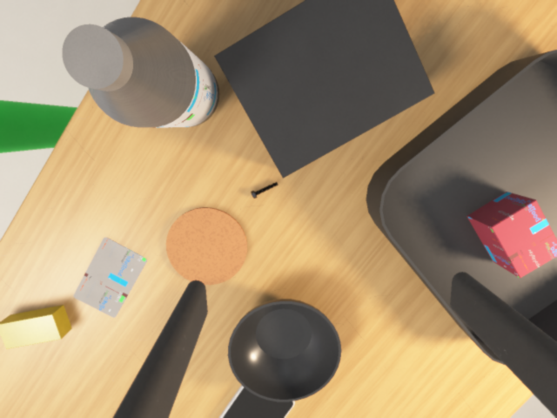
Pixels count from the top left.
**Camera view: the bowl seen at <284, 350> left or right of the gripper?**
Hmm, left.

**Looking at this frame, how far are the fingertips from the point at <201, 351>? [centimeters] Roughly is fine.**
35 cm from the fingertips.

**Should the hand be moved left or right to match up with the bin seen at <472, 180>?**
The bin seen at <472, 180>? right.

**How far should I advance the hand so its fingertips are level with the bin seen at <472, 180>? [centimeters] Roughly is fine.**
Still 27 cm.

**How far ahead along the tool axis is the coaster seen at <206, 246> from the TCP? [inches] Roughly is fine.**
The coaster seen at <206, 246>: 10 in.

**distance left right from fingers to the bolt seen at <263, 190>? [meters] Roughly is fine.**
Should be 0.03 m to the left.

